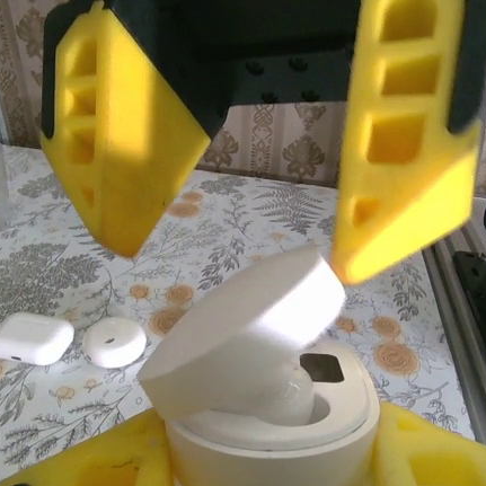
> If the white rounded bud and the round white disc were slid sideways until both sat on one line of sight from the camera, which would be hidden behind the other, the round white disc or the white rounded bud?
the round white disc
> To swap the round white disc and the white rounded bud, which way should someone at the camera slide the white rounded bud, left or right?
left
> Were the two exactly the same model, which would appear bigger in this gripper's view, the round white disc or the white rounded bud?
the white rounded bud
> In which direction, leftward or rightward from the camera, would a sideways sweep of the round white disc bring it into contact with the white rounded bud?
rightward
